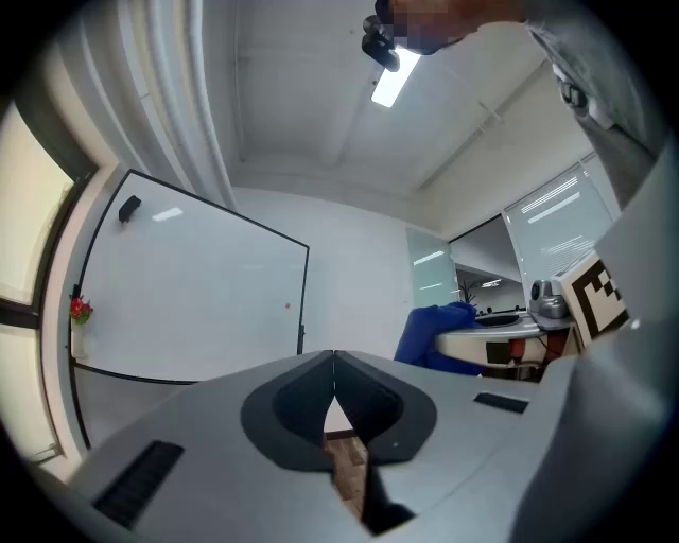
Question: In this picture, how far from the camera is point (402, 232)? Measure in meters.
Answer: It's roughly 2.09 metres from the lens.

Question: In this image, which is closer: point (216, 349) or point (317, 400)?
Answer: It's point (317, 400).

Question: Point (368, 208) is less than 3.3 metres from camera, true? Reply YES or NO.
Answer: YES

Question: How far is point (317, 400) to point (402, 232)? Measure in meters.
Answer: Around 2.29 metres, point to point.

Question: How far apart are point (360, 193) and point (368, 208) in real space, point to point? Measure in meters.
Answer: They're about 0.28 metres apart.

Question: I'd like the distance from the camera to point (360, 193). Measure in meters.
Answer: About 2.18 metres from the camera.

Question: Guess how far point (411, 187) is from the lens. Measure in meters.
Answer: About 2.59 metres.

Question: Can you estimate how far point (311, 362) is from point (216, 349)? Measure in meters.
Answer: Best guess: 0.89 metres.

